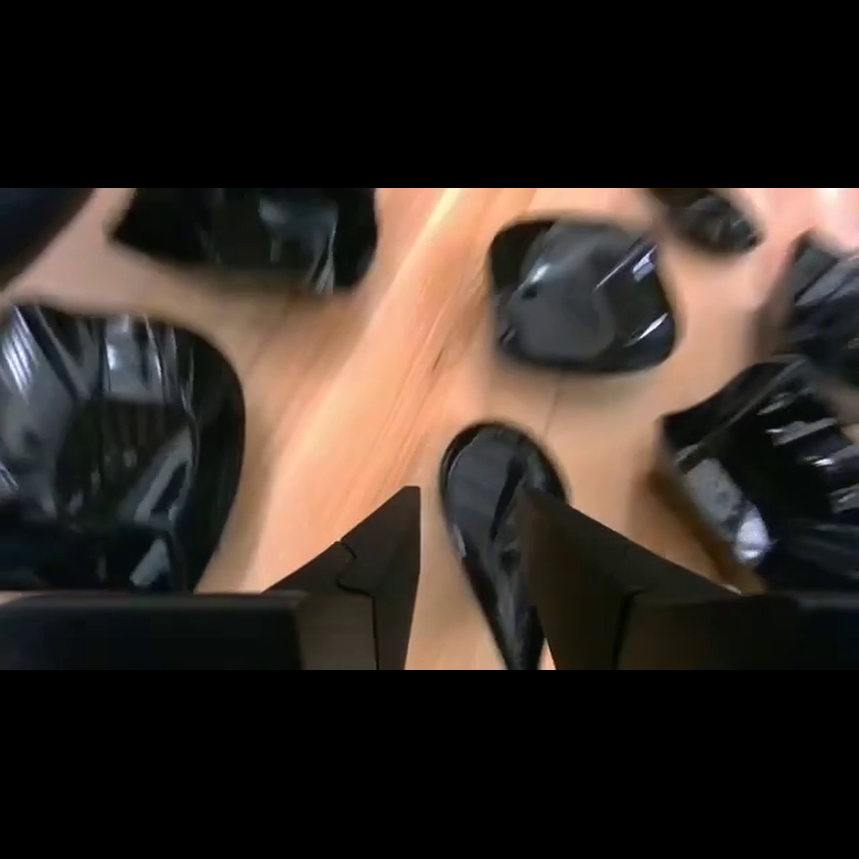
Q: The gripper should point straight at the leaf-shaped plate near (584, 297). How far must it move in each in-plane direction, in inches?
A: 2.2 in to the right, 1.8 in up
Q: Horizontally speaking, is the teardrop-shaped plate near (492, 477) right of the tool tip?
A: Yes
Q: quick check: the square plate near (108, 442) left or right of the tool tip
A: Left
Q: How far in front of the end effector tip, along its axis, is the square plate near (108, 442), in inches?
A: ~0.7 in
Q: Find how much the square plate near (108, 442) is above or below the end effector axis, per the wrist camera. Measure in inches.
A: 0.4 in up
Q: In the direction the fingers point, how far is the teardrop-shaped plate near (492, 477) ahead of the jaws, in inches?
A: ~1.7 in
